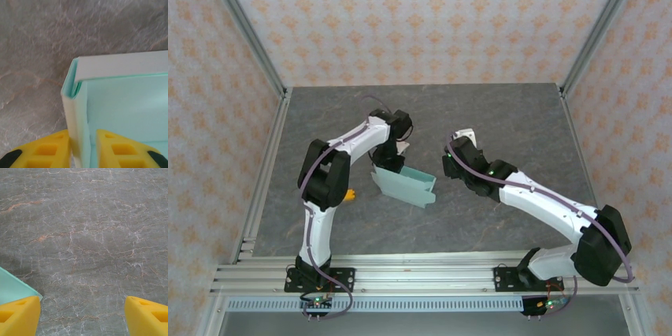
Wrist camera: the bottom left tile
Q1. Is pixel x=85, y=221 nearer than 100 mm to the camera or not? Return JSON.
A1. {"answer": false}

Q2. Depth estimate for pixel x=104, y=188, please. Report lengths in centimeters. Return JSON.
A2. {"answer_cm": 35.6}

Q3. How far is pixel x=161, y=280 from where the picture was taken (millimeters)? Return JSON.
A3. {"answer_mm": 273}

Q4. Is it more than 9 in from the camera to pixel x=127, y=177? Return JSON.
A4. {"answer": true}

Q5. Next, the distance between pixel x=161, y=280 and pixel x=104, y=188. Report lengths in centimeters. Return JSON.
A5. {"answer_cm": 26.0}

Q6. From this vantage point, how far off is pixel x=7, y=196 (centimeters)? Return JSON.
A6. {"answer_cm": 33.1}

